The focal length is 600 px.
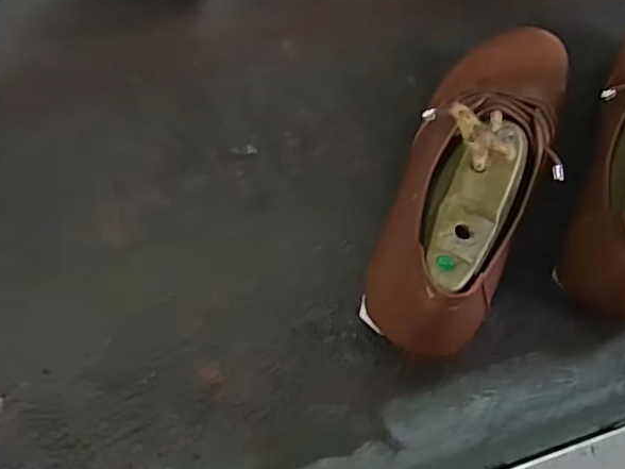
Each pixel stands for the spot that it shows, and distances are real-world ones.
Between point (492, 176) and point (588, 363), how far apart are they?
130 mm

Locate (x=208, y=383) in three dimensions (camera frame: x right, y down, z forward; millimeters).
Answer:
(-56, 82, 343)

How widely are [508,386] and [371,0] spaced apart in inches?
12.65

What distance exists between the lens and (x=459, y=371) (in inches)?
13.42

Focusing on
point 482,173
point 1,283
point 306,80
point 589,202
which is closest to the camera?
point 482,173

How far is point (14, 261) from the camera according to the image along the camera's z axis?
1.243ft

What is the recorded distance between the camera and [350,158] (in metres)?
0.410

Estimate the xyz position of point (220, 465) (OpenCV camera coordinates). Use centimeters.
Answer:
(-4.6, 11.9, 32.3)

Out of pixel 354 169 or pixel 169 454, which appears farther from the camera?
pixel 354 169

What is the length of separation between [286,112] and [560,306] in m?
0.227

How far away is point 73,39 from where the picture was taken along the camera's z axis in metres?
0.471

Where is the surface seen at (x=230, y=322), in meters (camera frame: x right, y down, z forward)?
(-0.047, 0.051, 0.359)

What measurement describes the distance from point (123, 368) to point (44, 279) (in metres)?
0.077

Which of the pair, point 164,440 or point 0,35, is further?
point 0,35

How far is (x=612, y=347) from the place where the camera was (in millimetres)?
344

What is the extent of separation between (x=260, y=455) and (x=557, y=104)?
288 millimetres

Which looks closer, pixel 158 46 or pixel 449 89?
pixel 449 89

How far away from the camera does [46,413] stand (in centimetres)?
33.9

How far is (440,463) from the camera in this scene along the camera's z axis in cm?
31.8

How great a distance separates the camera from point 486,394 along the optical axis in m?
0.335

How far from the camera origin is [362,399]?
336mm

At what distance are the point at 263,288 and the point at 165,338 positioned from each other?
6.2cm

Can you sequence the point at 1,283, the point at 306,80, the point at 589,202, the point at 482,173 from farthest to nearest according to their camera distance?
the point at 306,80
the point at 1,283
the point at 589,202
the point at 482,173
